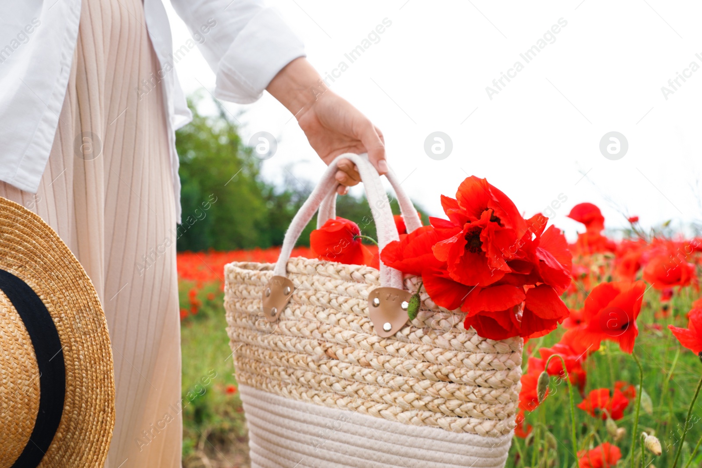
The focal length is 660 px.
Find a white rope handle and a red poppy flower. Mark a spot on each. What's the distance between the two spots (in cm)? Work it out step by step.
White rope handle: at (375, 209), depth ≈ 77.1 cm
Red poppy flower: at (480, 233), depth ≈ 70.5 cm
Gap across the image ≈ 11.3 cm
Depth gap = 77.1 - 70.5 = 6.6 cm
Total distance = sqrt(gap across the image^2 + depth gap^2) = sqrt(11.3^2 + 6.6^2) = 13.1 cm
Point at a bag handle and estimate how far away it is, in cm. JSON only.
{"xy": [382, 213], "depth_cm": 77.0}
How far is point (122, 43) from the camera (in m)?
0.856
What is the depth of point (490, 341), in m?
0.711
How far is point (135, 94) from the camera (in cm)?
88.5
